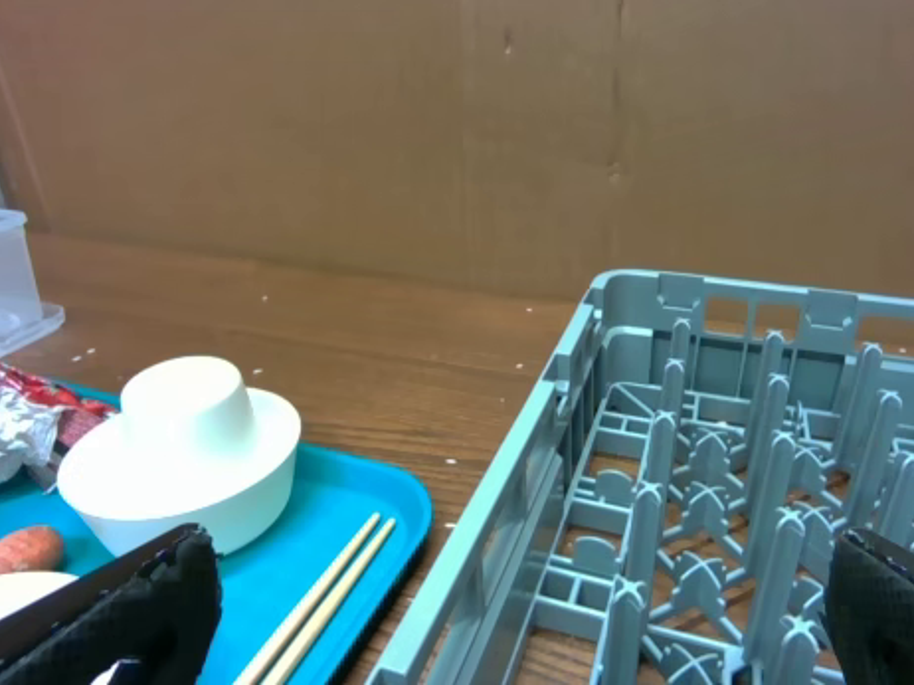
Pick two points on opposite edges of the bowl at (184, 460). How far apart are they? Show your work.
Physical span ~ 9.5 cm
Opposite edges: (122, 410), (263, 531)
Span in the image = sqrt((263 - 122)**2 + (531 - 410)**2) = 186 px
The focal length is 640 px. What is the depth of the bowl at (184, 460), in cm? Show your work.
Depth = focal length * physical span / span in the image = 640 * 9.5 / 186 = 32.7 cm
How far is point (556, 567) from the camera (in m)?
0.31
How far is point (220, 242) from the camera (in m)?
0.76
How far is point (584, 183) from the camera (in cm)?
59.3
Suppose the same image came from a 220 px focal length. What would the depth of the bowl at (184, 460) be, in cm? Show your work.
Depth = focal length * physical span / span in the image = 220 * 9.5 / 186 = 11.2 cm
